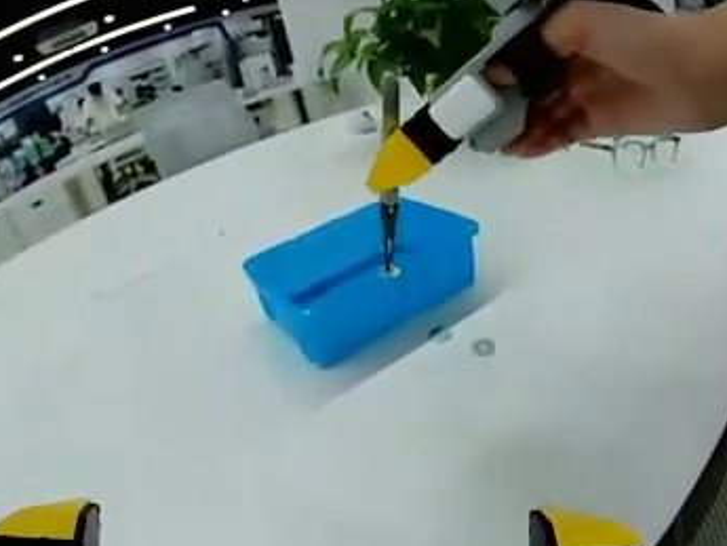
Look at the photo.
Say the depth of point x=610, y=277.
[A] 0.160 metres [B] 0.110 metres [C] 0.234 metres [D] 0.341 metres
[D] 0.341 metres
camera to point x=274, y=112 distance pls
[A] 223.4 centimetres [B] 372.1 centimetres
[B] 372.1 centimetres
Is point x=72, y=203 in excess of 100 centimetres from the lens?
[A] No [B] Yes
[B] Yes
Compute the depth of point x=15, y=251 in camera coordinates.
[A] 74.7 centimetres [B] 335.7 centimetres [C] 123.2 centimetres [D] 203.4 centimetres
[D] 203.4 centimetres
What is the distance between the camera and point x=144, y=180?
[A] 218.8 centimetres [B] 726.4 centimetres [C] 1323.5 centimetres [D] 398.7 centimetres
[D] 398.7 centimetres
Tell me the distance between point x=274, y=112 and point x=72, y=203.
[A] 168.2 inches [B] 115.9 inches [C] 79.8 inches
[C] 79.8 inches
